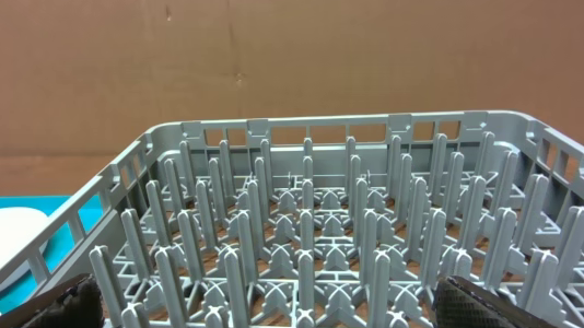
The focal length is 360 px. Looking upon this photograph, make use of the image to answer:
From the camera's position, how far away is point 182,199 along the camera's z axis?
0.438 meters

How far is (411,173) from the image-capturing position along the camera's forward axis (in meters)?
0.478

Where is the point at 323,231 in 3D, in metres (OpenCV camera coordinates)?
(0.033, 0.073, 0.391)

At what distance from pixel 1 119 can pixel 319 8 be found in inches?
25.15

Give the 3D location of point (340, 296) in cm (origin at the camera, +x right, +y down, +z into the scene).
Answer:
(3.9, 10.7, 29.0)

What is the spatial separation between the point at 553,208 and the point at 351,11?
14.11 inches

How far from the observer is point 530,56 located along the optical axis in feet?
1.780

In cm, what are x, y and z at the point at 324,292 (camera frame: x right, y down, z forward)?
(2.7, 11.1, 30.8)

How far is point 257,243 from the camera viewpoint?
362 millimetres

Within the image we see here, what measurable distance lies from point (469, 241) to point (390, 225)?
75mm

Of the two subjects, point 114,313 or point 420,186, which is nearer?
point 114,313

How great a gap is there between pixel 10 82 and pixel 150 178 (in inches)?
16.31

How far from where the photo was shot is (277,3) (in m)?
0.530

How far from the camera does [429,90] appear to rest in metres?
0.570

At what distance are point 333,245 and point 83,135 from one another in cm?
54.4

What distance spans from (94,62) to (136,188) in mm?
313

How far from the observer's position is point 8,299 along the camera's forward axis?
0.335 metres

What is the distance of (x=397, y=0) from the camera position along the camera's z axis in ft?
1.704

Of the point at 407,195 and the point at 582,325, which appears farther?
the point at 407,195

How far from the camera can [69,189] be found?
544 millimetres

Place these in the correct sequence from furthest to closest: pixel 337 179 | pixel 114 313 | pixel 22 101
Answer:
pixel 22 101
pixel 337 179
pixel 114 313

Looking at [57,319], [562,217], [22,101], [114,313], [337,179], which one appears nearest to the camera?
[57,319]
